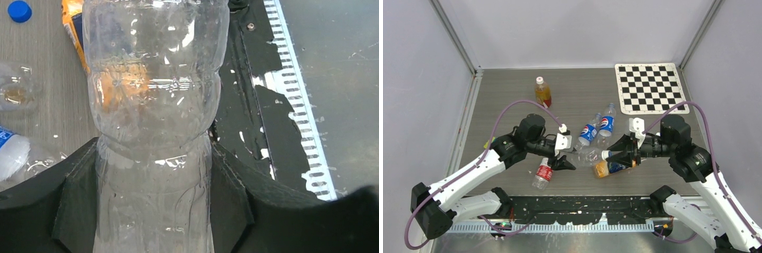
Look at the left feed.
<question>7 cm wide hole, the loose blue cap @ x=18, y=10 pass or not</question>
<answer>yes</answer>
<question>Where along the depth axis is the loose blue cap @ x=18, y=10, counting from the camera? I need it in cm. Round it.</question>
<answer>40 cm</answer>
